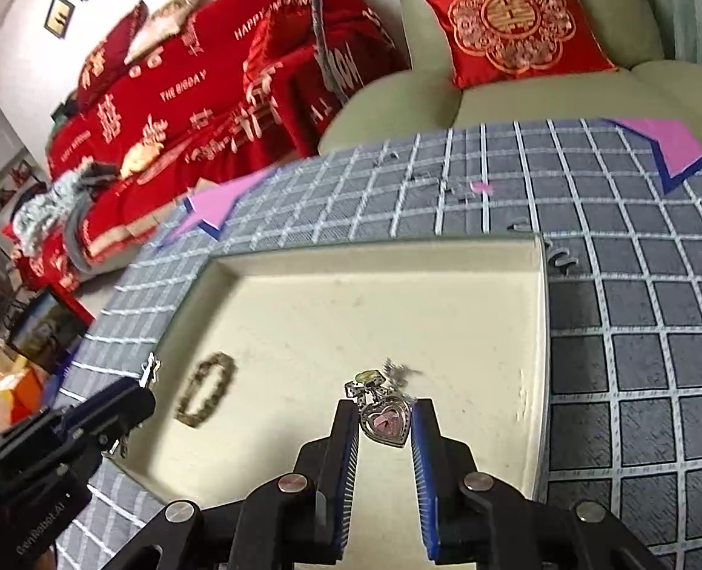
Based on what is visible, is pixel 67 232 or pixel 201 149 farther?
pixel 67 232

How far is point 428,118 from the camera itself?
25.29 inches

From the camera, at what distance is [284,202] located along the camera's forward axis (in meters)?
0.427

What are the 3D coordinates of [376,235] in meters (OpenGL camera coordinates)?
(0.021, 0.042, -0.317)

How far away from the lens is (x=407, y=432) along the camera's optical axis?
12.1cm

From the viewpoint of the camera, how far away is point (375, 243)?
0.263m

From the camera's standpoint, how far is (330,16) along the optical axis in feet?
3.655

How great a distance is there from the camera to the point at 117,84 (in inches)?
59.22

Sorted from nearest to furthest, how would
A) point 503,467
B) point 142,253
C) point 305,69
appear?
point 503,467
point 142,253
point 305,69

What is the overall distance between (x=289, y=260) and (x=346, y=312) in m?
0.073

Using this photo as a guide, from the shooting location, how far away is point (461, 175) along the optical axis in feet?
1.095

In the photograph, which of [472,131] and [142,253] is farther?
[142,253]

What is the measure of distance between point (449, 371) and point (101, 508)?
0.324 metres

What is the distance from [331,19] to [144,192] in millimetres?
925

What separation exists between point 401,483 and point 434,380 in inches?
2.46

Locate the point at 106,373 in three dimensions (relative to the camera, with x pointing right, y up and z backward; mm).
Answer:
(-288, -95, -359)

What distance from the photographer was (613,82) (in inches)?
22.35

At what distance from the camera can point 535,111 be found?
59.0 cm

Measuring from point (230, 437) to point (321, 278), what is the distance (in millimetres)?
143

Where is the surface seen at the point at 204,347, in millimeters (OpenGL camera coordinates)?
(-129, -52, -307)

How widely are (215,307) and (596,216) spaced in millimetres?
339

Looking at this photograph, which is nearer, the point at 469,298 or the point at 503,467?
the point at 503,467

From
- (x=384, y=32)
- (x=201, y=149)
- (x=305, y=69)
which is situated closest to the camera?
(x=305, y=69)
